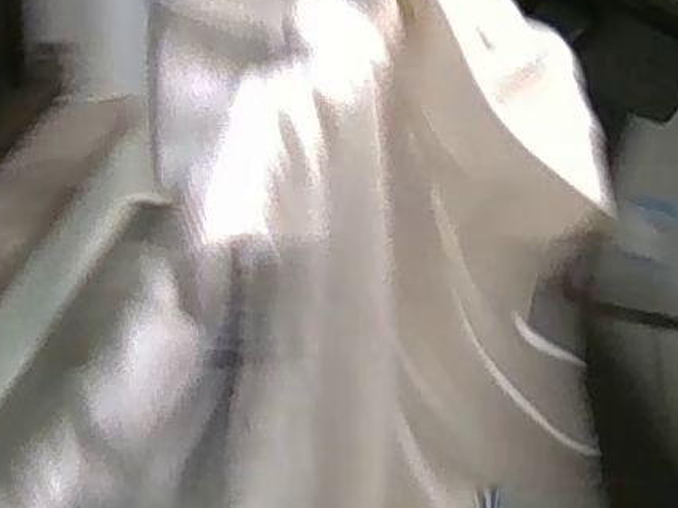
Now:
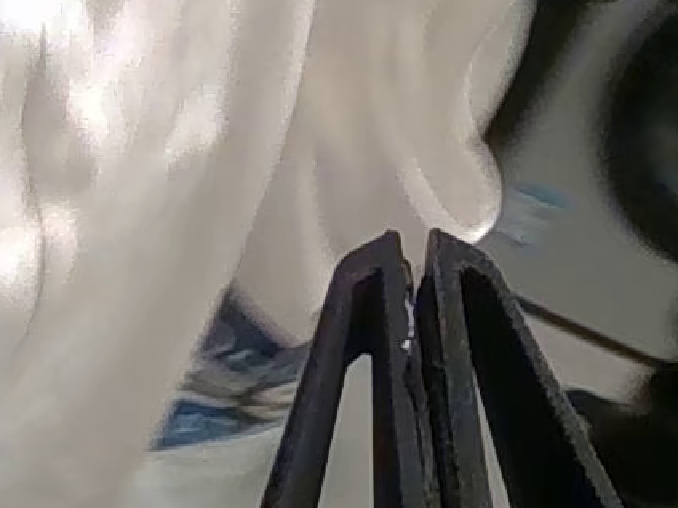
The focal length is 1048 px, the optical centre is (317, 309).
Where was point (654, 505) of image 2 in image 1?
out of view
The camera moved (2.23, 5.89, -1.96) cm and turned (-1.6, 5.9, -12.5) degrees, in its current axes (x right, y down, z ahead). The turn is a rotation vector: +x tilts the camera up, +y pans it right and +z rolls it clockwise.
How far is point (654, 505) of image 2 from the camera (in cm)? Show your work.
Same point in image 1: out of view, so can't triangulate
Estimated depth ≈ 69.3 cm
